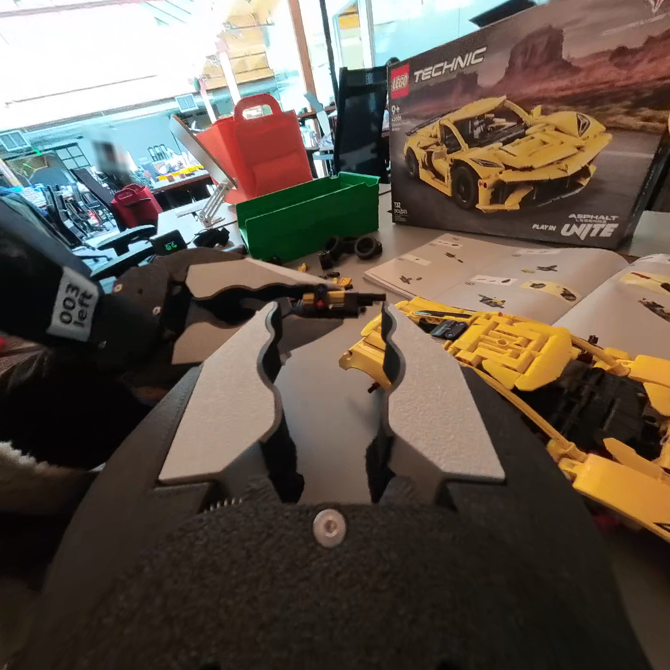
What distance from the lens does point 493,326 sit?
211 mm

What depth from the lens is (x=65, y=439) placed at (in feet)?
0.778

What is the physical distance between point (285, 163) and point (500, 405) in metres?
1.150

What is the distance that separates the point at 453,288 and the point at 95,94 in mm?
6496

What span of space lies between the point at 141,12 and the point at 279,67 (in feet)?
6.620

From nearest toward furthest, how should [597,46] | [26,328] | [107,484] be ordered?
[107,484], [26,328], [597,46]

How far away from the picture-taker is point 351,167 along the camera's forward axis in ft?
5.684

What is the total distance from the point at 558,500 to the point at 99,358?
0.227 meters

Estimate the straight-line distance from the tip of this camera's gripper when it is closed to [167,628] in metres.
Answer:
0.128

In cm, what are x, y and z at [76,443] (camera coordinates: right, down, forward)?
(-22.4, 9.4, 24.3)

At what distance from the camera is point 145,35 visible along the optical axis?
424.0 cm

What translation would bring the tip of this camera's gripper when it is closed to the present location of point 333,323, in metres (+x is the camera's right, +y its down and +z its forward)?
(0.000, 0.009, 0.004)

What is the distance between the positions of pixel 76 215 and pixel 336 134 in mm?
4715

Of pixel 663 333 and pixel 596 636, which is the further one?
pixel 663 333

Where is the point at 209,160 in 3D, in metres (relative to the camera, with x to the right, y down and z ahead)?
(-0.395, -0.548, 0.883)

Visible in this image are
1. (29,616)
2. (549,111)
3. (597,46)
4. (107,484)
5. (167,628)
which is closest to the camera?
(167,628)

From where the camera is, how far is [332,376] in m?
0.297

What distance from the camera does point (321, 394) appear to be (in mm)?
280

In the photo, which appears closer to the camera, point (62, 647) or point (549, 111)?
point (62, 647)

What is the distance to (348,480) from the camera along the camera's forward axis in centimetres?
20.8

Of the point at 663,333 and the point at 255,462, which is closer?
the point at 255,462

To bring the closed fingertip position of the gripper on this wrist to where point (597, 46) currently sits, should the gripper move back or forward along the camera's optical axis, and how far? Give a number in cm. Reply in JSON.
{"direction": "forward", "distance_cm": 14.7}

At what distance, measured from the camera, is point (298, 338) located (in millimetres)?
156

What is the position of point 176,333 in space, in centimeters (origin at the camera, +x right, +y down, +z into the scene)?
(-10.3, -0.1, 18.2)

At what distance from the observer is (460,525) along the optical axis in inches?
1.96

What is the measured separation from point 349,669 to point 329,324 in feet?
0.424

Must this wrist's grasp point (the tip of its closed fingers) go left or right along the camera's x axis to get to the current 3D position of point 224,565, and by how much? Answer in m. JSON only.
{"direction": "left", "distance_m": 0.017}
